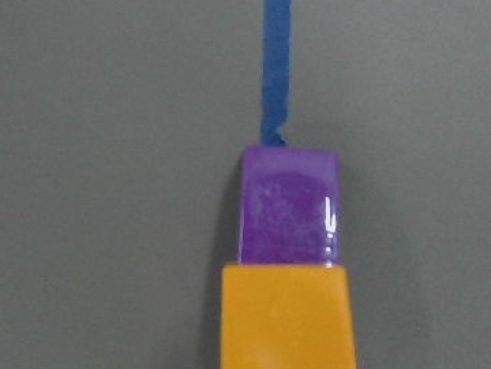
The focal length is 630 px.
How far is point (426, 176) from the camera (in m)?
0.23
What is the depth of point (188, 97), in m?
0.23
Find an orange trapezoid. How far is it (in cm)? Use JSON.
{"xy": [289, 350], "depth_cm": 14.8}
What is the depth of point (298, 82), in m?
0.23
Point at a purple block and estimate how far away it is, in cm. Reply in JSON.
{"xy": [285, 204], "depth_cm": 19.6}
